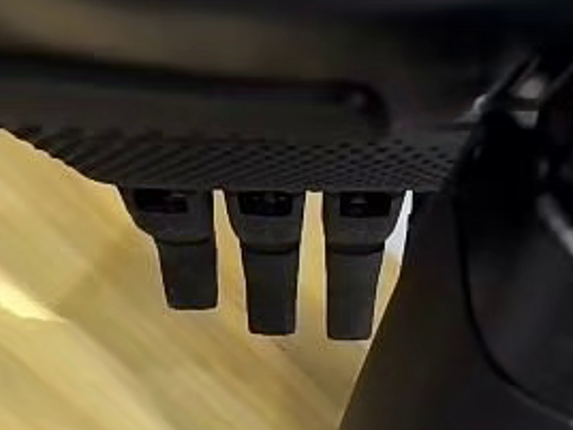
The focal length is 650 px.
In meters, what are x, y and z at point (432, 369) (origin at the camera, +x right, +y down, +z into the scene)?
(0.014, 0.014, 0.058)

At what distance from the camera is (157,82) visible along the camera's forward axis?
0.187 feet

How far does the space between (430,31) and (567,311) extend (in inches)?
0.94

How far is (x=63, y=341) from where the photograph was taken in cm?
18.2

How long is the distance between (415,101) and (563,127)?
0.041ft

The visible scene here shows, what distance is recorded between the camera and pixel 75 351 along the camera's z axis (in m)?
0.18

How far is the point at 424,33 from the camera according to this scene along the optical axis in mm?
50

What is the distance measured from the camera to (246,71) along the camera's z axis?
0.06 metres

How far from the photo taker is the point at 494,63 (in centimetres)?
5.3

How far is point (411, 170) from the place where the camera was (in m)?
0.08

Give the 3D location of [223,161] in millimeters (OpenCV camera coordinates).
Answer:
(-8, -6, 81)

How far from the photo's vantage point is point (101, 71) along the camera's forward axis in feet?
0.19

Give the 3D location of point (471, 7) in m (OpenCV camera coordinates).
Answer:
(0.014, -0.015, 0.049)

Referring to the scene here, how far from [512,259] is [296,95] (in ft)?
0.07

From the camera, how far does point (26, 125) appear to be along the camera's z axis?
0.210 feet
